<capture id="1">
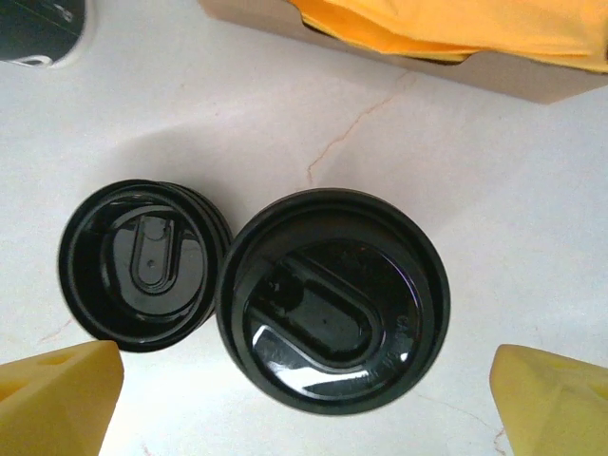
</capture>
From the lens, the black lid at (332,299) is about 12.5cm away.
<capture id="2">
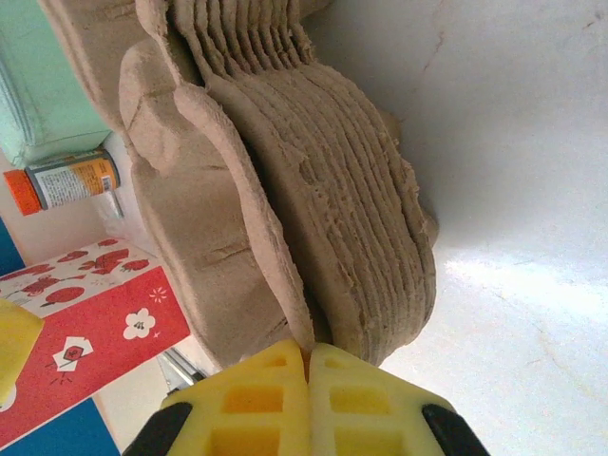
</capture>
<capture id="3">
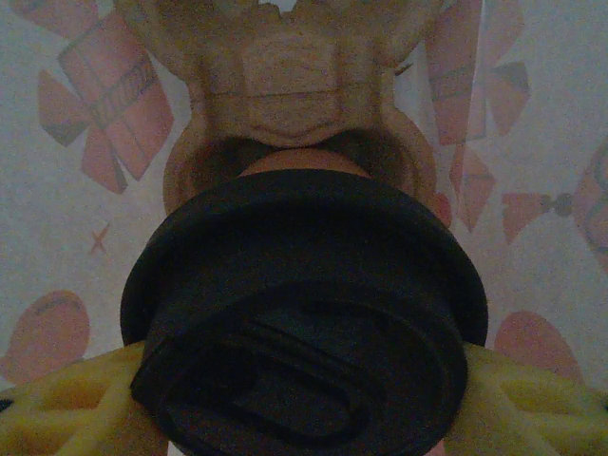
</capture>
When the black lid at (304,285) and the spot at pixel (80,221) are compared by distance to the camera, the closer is the black lid at (304,285).
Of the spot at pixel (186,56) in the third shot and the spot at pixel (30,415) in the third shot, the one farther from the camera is the spot at pixel (186,56) in the third shot.
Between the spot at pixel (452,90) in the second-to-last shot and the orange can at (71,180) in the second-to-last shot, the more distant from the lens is the orange can at (71,180) in the second-to-last shot.
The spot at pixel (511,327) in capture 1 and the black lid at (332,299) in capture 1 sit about 16.3cm from each other.
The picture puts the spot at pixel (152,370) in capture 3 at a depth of 6.7cm.
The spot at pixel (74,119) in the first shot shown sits 23.2cm from the camera.
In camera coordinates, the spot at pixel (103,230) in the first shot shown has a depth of 20.6cm.
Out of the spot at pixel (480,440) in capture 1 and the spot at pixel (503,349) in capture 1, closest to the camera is the spot at pixel (503,349) in capture 1.
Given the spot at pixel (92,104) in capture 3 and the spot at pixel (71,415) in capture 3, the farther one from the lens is the spot at pixel (92,104) in capture 3.
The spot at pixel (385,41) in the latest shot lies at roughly 12.1cm from the camera.
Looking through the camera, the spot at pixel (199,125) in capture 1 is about 22.6cm away.
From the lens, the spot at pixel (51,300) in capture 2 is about 40.2cm away.
